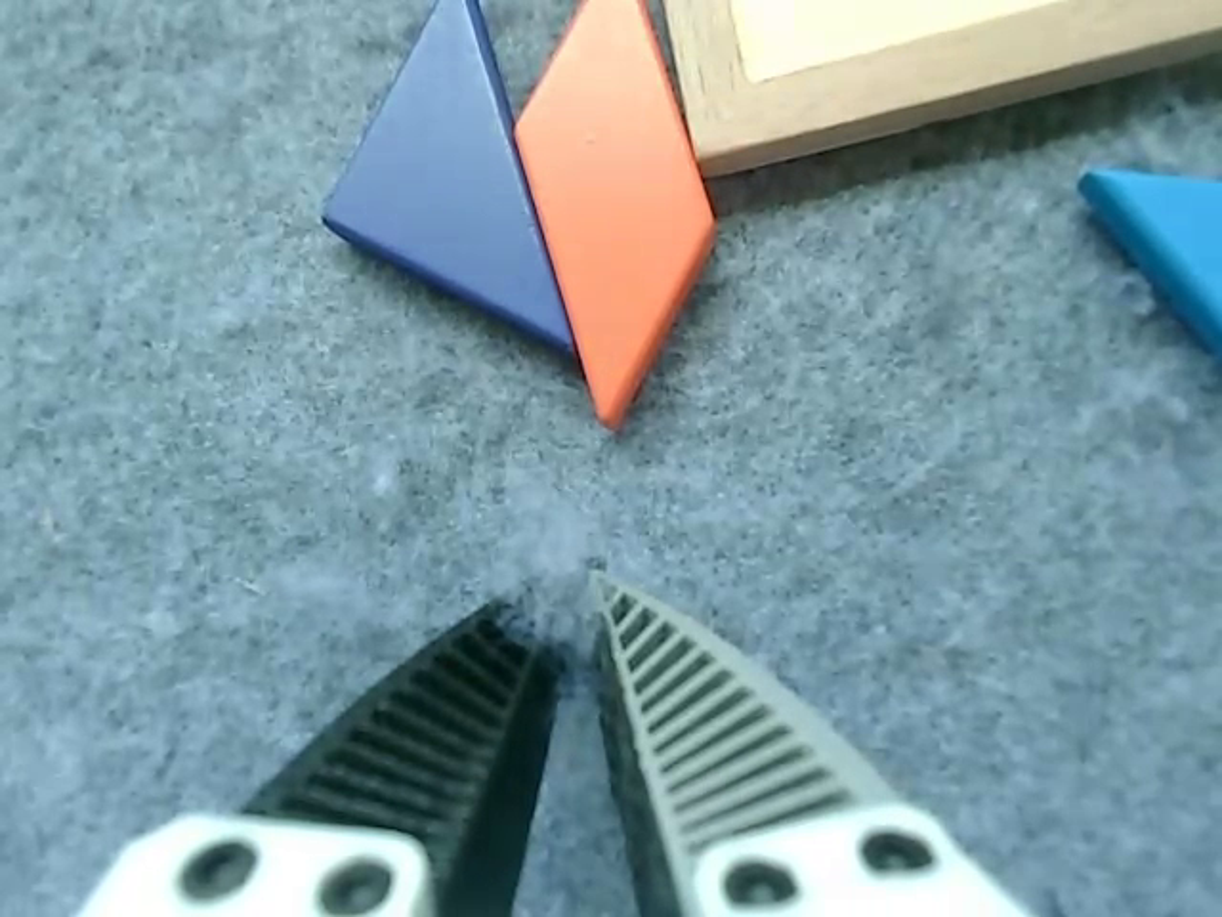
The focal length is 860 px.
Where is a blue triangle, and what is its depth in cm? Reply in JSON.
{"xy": [430, 195], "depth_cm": 13.7}
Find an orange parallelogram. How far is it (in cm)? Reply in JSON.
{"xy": [621, 201], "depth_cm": 13.2}
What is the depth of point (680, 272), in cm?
13.0
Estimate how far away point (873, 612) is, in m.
0.13
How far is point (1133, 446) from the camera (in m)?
0.13
